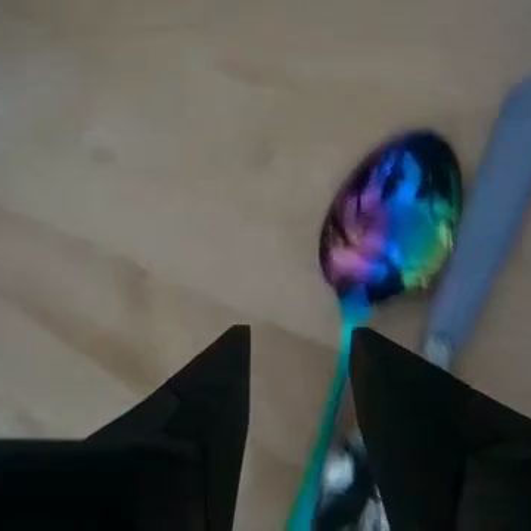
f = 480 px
<question>Measure how far the iridescent spoon at pixel x=393, y=219 sits above or below the gripper's centerline in the wrist view. A rough figure will do.</question>
<answer>up: 2 centimetres</answer>
<question>The iridescent spoon at pixel x=393, y=219 is on the left or the right of the end effector?</question>
<answer>right</answer>
<question>Could you work out how far sideways the hand must move to line up with the matt pale-blue handle at pixel x=496, y=207? A rough figure will do.</question>
<answer>right: 6 centimetres</answer>
<question>Would the jaws have to travel up or down in the wrist-cam image to be aimed directly at the matt pale-blue handle at pixel x=496, y=207?</question>
<answer>up</answer>
